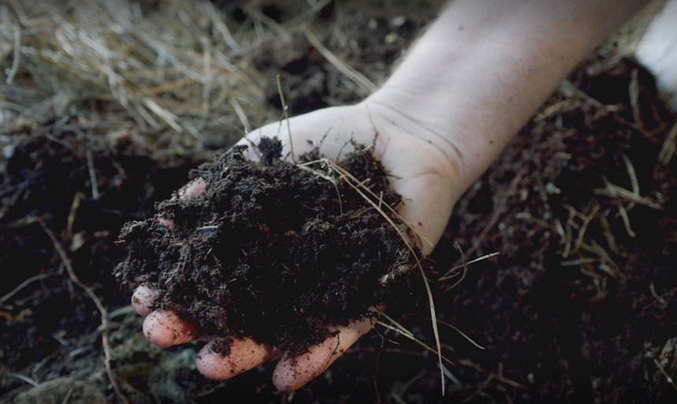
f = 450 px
What does the soil pile measure across? Roughly is fine. Say it as you would aloud.
=> Ninety-four millimetres
